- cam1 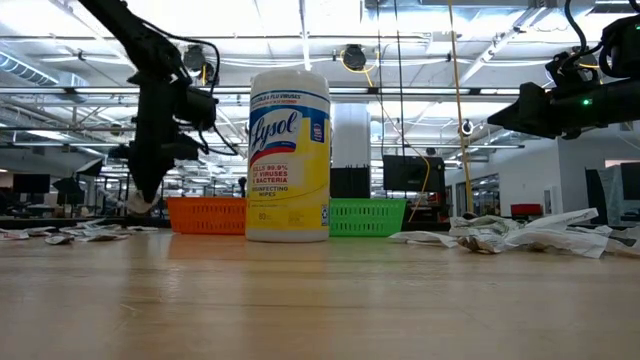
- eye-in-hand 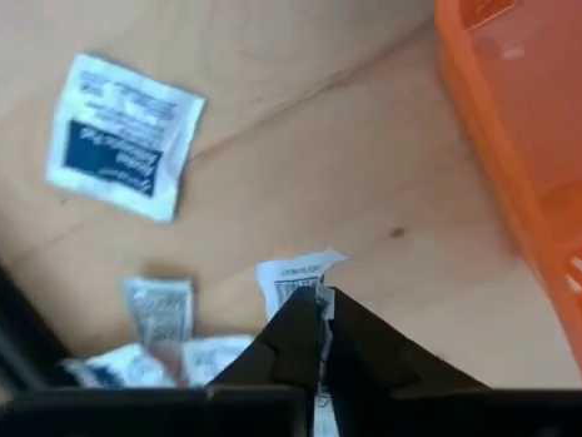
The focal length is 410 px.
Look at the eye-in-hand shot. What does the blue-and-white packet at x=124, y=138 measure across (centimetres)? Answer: 4.9
